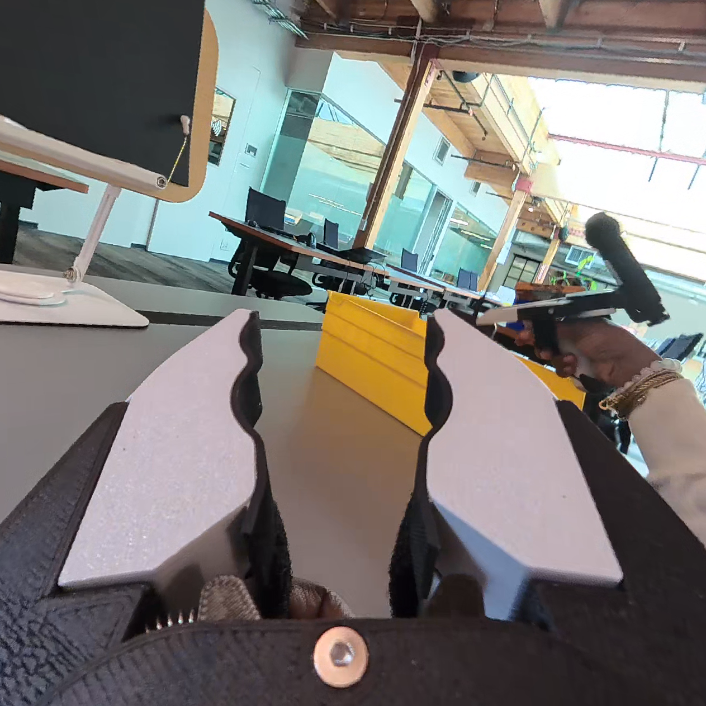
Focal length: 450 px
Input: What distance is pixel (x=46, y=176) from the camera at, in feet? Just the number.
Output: 4.8
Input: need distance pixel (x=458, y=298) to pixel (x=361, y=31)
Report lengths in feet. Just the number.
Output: 10.3
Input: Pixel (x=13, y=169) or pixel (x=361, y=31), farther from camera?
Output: pixel (x=361, y=31)
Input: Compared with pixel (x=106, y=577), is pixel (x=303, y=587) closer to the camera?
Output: Nope.
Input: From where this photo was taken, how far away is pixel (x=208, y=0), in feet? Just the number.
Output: 14.8
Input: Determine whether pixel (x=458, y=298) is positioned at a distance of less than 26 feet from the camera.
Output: Yep.
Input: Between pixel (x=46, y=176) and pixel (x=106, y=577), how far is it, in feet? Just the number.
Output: 6.0
